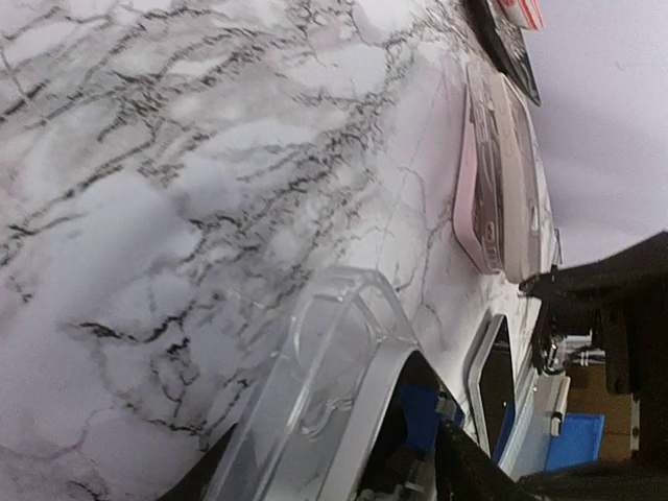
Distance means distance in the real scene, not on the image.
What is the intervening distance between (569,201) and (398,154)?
553 mm

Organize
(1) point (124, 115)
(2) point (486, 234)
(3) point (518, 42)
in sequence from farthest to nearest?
(3) point (518, 42) > (2) point (486, 234) > (1) point (124, 115)

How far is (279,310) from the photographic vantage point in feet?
0.360

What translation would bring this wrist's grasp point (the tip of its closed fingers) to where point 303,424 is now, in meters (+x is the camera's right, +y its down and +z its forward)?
(-0.013, 0.003, 0.016)

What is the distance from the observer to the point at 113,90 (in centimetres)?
7.2

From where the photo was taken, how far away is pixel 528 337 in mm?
350

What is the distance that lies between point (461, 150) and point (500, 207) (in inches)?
1.95

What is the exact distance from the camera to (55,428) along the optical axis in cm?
5.7

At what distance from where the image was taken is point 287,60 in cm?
11.6

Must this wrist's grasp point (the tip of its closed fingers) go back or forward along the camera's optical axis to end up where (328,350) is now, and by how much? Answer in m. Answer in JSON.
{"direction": "forward", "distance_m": 0.029}

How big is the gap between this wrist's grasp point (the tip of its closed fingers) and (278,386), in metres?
0.027

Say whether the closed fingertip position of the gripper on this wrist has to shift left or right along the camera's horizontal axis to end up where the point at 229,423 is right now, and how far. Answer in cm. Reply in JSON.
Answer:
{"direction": "left", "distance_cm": 3.4}

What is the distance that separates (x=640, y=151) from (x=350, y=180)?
60.3cm

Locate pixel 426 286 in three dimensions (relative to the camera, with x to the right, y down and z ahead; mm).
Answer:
(44, 15, 178)

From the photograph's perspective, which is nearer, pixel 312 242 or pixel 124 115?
pixel 124 115

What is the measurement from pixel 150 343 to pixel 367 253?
9.1 cm

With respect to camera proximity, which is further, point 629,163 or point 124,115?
point 629,163

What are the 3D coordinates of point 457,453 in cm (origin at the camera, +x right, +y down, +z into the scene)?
(2.8, 4.7, 7.3)

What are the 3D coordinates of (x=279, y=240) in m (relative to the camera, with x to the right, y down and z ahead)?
(-0.020, -0.005, 0.111)

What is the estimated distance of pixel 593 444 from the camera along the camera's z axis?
1.747 feet

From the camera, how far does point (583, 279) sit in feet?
0.407

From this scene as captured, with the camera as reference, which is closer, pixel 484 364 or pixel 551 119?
pixel 484 364

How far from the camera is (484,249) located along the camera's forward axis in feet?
0.665

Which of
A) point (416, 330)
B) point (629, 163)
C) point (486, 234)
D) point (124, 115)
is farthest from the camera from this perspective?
point (629, 163)

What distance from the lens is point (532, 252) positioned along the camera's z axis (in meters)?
0.247

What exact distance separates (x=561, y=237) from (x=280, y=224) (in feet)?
2.140

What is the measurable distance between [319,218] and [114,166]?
0.235ft
